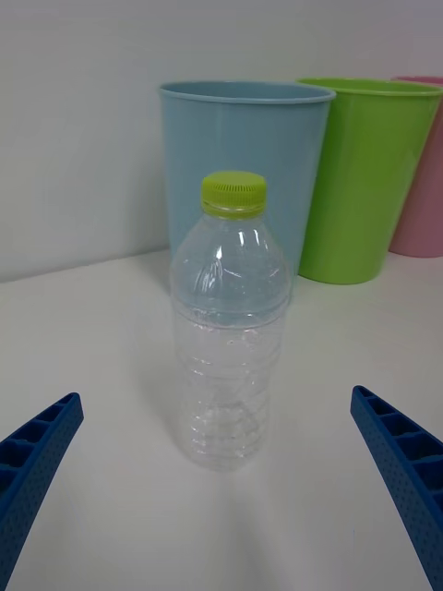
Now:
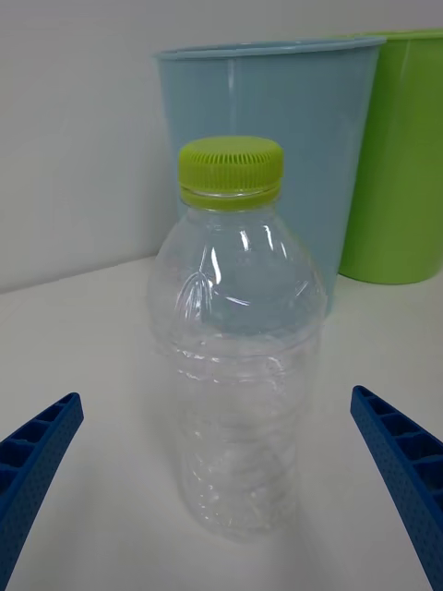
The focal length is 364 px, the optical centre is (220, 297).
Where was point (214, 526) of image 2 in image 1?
[202, 460]
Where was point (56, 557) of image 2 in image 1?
[77, 487]
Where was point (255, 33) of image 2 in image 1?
[232, 69]
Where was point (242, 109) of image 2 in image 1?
[227, 141]
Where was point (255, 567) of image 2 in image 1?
[234, 487]
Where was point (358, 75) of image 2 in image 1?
[315, 120]
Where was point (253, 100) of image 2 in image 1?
[236, 135]
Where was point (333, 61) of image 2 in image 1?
[296, 111]
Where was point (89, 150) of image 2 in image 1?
[85, 159]
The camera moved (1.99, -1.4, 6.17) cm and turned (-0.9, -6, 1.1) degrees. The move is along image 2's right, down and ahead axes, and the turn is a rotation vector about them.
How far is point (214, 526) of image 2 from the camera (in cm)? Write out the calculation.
In image 1: (202, 460)
Lens distortion: small
With the camera's turn undone = (202, 460) rotated by (0.9, 6, -1.1) degrees = (243, 453)
Shift in y = 453 - 526 = -73 px
Pixels from centre = 453 - 297 = 156 px
Depth = (focal length * move down - pixels from centre * move ahead) / shift = (364 * (-1.4) - 156 * 6.17) / (-73) = (-509.6 - 962.52) / (-73) = -1472.12 / (-73) = 20.2 cm
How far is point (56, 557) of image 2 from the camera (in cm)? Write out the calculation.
In image 1: (77, 487)
Lens distortion: small
With the camera's turn undone = (77, 487) rotated by (0.9, 6, -1.1) degrees = (124, 476)
Shift in y = 476 - 557 = -81 px
Pixels from centre = 476 - 297 = 179 px
Depth = (focal length * move down - pixels from centre * move ahead) / shift = (364 * (-1.4) - 179 * 6.17) / (-81) = (-509.6 - 1104.43) / (-81) = -1614.03 / (-81) = 19.9 cm
